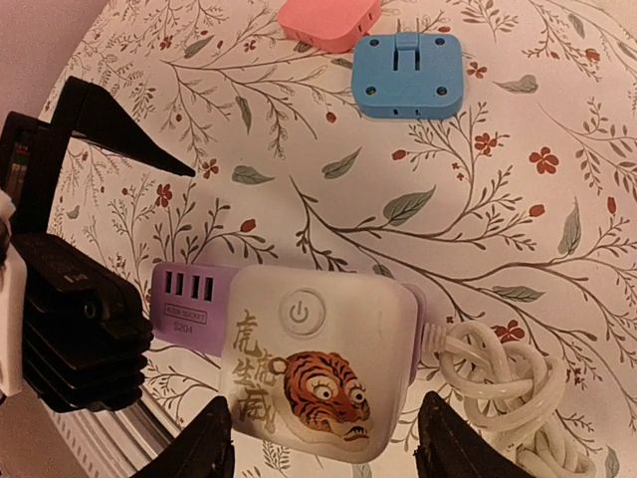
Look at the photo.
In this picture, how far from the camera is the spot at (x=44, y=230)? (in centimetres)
About 10.1cm from the camera.
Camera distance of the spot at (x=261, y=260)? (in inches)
It's roughly 8.0in from the lens.
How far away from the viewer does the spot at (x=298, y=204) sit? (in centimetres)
20.1cm or so.
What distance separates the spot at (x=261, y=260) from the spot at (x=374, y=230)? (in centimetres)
My estimate is 7.0cm.
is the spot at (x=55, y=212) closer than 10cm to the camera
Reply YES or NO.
NO
